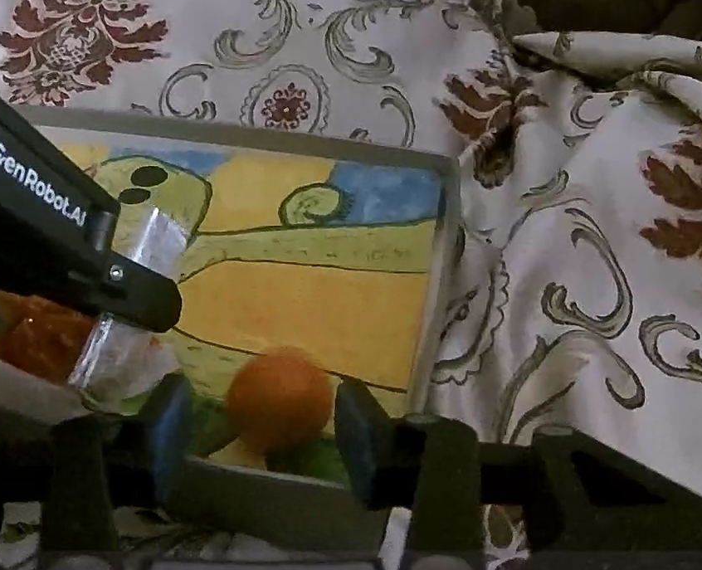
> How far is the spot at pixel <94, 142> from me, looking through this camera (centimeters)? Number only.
38.8
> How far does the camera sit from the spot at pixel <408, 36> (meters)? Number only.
0.494
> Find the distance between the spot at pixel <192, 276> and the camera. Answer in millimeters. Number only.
289
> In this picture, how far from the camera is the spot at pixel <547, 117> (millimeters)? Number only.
448
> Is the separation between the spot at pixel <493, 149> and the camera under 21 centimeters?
No.
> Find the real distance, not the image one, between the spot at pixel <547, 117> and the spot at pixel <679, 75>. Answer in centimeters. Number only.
12.0
